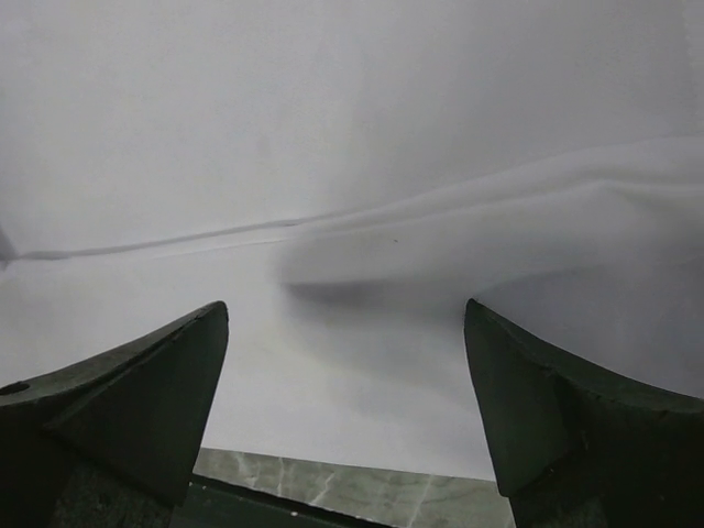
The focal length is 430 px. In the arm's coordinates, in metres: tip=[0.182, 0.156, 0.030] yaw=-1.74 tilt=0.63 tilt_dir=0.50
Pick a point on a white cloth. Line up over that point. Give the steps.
White cloth: pixel (343, 169)
Going straight down, the gripper lands at: (368, 292)
Gap right in the image ~ -0.010 m
Gap up in the image ~ 0.046 m
Image right, in the arm's axes = (cos(yaw), sin(yaw)) = (cos(-1.74), sin(-1.74)) = (-0.168, -0.986)
Image up, in the arm's axes = (-sin(yaw), cos(yaw)) = (0.986, -0.168)
Move = gap right * image right + gap up * image up = -0.010 * (-0.168, -0.986) + 0.046 * (0.986, -0.168) = (0.047, 0.002) m
Goal = tip + move = (0.182, 0.156) + (0.047, 0.002) = (0.229, 0.158) m
Distance to move = sqrt(0.047**2 + 0.002**2) = 0.047 m
Lined up to begin with (within 0.02 m)? 0.047 >= 0.02, so no
